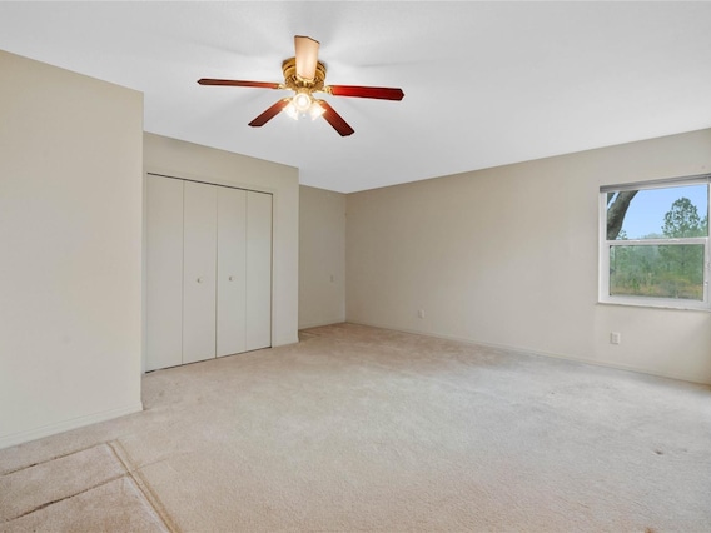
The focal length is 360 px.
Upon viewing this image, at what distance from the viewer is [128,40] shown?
2.10 metres

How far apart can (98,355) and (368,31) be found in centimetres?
280

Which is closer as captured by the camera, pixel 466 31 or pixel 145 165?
pixel 466 31

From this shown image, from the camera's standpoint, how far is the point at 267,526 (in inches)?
63.4

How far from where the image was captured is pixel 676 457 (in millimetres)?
2214

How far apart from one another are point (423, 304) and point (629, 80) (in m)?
3.75

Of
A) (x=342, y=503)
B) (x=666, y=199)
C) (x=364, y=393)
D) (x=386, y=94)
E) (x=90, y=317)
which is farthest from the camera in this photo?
(x=666, y=199)

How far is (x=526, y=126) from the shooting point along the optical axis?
3399 mm

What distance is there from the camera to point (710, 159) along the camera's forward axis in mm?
3444

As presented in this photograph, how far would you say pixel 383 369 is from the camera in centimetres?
388

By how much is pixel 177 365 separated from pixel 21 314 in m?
1.78

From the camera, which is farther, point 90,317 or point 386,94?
point 90,317

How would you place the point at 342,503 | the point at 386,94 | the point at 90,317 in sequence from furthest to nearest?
the point at 90,317 > the point at 386,94 > the point at 342,503

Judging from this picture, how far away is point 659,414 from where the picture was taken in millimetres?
2805

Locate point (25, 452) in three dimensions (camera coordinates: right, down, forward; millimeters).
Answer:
(-1999, 1126, 2154)

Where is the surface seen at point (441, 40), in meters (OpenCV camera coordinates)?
(0.49, -1.30, 2.09)

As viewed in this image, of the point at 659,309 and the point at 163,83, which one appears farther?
the point at 659,309

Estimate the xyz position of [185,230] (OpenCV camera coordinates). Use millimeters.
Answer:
(-1863, -391, 3937)

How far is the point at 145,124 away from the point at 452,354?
415 centimetres

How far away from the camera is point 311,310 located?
20.3 ft

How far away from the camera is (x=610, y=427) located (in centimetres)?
260

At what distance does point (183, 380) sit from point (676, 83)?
15.2 ft

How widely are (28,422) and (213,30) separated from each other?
268 centimetres
